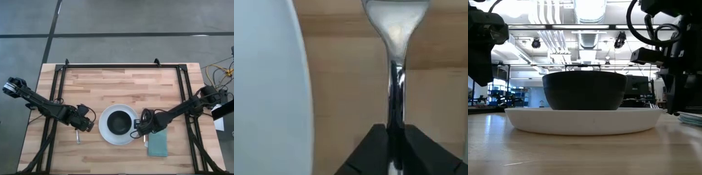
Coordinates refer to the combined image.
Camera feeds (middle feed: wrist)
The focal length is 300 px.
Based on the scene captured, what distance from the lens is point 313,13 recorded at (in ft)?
0.42

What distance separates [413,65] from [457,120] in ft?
0.10

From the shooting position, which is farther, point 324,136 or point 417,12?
point 324,136

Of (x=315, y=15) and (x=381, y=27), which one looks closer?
(x=381, y=27)

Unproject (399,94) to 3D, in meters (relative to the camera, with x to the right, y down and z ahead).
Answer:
(0.017, 0.003, 0.103)

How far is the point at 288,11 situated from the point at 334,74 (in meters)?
0.03

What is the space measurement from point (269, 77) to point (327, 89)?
0.03 m

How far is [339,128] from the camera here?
0.437 ft

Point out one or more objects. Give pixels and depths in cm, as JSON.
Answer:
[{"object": "silver metal fork", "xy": [395, 32], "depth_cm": 10.0}]

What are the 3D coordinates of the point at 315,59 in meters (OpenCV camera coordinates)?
(-0.015, -0.012, 0.131)

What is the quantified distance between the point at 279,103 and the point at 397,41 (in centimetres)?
6.4

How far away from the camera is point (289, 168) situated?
138 mm

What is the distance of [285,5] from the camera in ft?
0.36

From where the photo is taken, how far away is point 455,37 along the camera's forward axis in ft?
0.37

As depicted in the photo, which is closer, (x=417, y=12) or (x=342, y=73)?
(x=417, y=12)

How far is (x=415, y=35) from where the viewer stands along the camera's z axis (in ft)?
0.39

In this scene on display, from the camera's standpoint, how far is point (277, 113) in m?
0.14

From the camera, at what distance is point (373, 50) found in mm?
124
